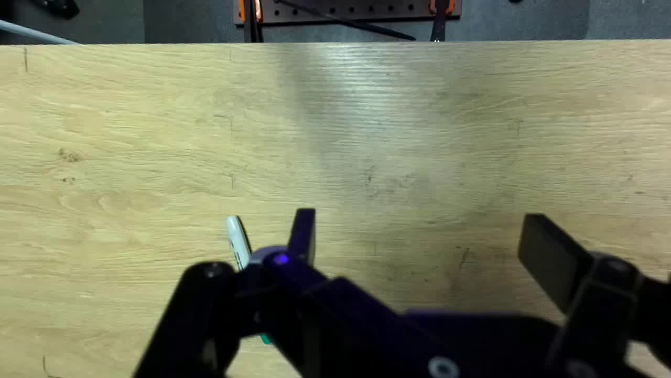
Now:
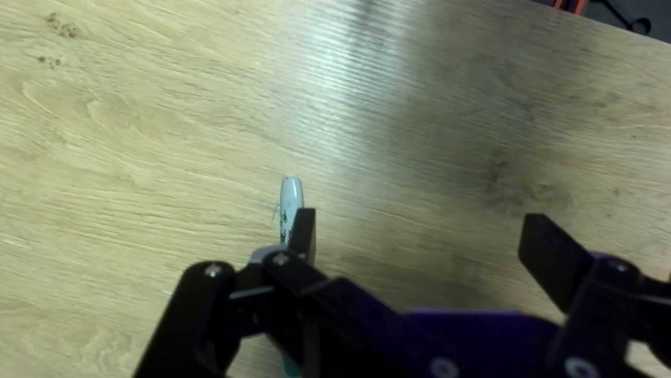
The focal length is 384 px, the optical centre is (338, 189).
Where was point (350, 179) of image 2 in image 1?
[271, 206]
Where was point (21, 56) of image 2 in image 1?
[52, 181]
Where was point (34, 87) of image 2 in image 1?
[66, 199]
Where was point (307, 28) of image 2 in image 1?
[212, 112]
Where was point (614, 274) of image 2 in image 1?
on the gripper
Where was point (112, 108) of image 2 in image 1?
[113, 199]
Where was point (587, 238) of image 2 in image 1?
[448, 205]
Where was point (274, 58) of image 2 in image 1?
[198, 138]
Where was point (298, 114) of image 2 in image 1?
[224, 171]
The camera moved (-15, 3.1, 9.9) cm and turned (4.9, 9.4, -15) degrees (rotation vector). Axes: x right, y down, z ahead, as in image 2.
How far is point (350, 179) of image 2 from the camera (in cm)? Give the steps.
Match in image 1: (271, 206)
Lens distortion: small
With the camera's turn undone = (271, 206) rotated by (-4.9, -9.4, 15) degrees = (197, 213)
Disparity in x = 197 - 350 = -153 px
Pixels from centre = 197 - 338 = -141 px
Depth = (focal length * move right - pixels from centre * move ahead) / disparity = (384 * (-15) - (-141) * 9.9) / (-153) = (-5760 - (-1395.9)) / (-153) = -4364.1 / (-153) = 28.5 cm
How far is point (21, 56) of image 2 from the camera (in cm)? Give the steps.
Match in image 1: (52, 181)
Lens distortion: small
With the camera's turn undone = (52, 181) rotated by (-4.9, -9.4, 15) degrees = (-47, 121)
Disparity in x = -47 - 21 = -68 px
Pixels from centre = -47 - 338 = -385 px
Depth = (focal length * move right - pixels from centre * move ahead) / disparity = (384 * (-15) - (-385) * 9.9) / (-68) = (-5760 - (-3811.5)) / (-68) = -1948.5 / (-68) = 28.7 cm
